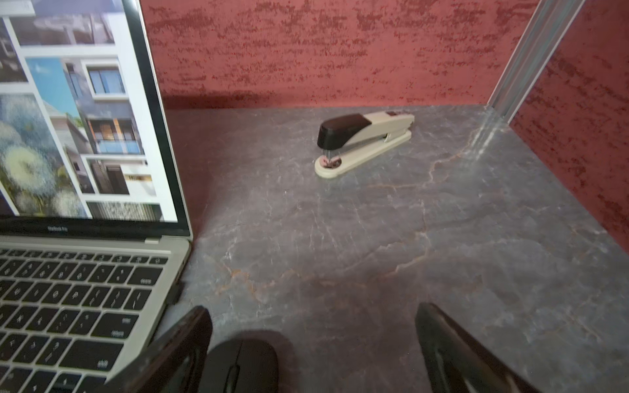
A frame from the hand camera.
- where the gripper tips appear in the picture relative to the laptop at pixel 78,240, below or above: below
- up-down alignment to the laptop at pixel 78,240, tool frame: down 5.6cm
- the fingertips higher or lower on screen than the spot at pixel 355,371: higher
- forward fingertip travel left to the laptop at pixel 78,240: 11.8cm
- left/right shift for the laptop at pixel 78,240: left 24.1cm
